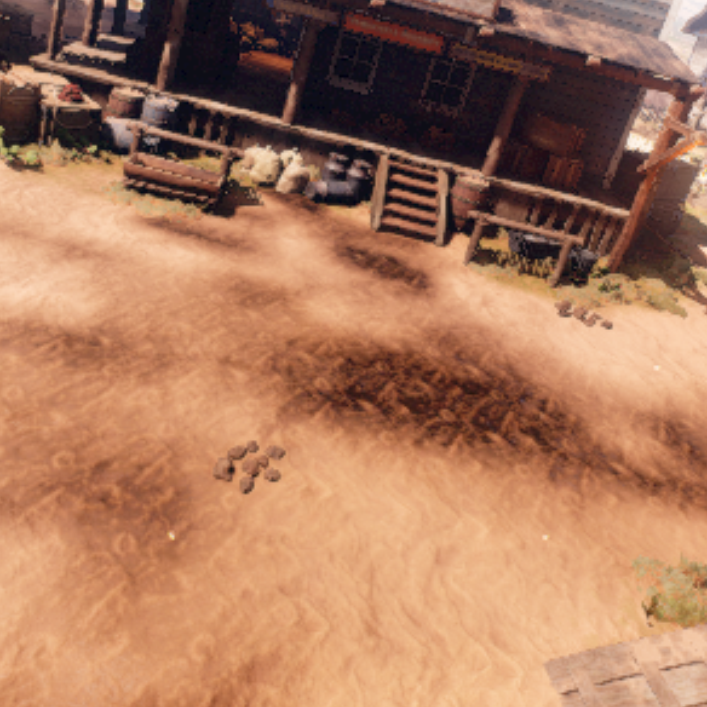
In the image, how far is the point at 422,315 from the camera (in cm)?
1085

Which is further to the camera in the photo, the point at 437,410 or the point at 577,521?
the point at 437,410

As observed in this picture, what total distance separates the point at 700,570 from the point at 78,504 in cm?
539

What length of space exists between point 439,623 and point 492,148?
10.3 meters

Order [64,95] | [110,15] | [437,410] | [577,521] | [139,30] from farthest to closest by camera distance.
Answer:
[110,15] > [139,30] > [64,95] > [437,410] > [577,521]

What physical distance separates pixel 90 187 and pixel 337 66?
652 centimetres

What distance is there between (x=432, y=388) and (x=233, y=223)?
4.53 meters

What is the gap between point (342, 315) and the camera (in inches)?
399

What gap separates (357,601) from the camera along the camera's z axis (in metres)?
6.15

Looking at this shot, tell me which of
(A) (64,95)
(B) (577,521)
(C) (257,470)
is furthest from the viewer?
(A) (64,95)

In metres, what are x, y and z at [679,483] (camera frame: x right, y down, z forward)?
(3.45, 1.27, 8.93)

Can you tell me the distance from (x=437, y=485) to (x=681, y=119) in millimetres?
10142

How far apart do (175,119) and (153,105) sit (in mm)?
500

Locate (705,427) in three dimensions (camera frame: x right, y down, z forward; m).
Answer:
(4.39, 0.80, 10.35)

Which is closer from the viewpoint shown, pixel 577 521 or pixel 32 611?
pixel 32 611

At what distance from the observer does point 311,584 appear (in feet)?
20.2

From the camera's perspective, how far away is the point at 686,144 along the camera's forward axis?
1256 cm

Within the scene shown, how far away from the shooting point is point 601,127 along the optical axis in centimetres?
1610

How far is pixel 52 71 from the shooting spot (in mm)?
13543

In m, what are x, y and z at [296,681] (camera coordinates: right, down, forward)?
(-0.38, 2.00, 5.44)

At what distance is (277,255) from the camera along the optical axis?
36.9ft

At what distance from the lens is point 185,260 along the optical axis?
10257 mm

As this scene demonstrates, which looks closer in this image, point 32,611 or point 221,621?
point 32,611
